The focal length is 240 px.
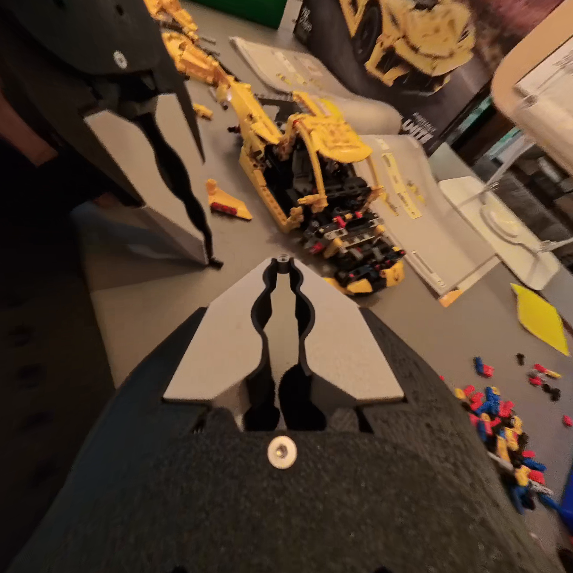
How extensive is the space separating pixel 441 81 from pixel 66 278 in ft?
1.79

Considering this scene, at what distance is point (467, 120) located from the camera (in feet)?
5.34

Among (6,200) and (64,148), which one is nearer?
(64,148)

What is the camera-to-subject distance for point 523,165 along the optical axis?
2810 millimetres

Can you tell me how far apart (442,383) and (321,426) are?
114 mm

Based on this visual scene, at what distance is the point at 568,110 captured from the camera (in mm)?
277

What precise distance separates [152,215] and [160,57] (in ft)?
0.28

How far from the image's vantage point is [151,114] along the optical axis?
0.13m

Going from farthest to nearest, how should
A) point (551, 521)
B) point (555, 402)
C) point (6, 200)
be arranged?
point (555, 402), point (551, 521), point (6, 200)

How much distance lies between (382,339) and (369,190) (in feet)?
0.69

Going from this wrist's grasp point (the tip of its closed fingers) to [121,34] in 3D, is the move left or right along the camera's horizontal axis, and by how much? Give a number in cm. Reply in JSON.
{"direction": "left", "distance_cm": 7.6}

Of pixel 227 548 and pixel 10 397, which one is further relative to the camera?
pixel 10 397

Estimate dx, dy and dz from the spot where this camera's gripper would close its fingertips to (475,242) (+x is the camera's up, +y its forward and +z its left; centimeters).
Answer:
(5.1, 20.8, -28.4)

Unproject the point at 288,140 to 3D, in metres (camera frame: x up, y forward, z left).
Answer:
(0.135, 0.222, -0.002)

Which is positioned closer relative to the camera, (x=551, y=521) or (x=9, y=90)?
(x=9, y=90)

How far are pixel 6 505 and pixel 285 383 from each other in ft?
0.43

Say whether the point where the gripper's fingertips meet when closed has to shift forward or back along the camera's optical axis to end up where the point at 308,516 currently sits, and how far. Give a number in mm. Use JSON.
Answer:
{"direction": "back", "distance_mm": 111}

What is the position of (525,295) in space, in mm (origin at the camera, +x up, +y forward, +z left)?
(-13, 333, -331)

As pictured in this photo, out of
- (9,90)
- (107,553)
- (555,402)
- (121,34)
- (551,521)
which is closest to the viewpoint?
(107,553)

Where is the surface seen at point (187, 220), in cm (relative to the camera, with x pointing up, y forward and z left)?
(4.2, 15.4, 6.4)

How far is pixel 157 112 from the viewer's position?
0.439 feet

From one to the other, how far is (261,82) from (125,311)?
15.50 inches

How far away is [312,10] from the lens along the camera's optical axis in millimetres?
465

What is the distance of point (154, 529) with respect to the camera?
4.0 centimetres

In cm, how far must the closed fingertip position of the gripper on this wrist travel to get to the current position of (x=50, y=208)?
15.3

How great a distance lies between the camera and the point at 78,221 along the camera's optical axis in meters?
0.17

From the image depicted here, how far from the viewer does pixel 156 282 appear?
0.17 metres
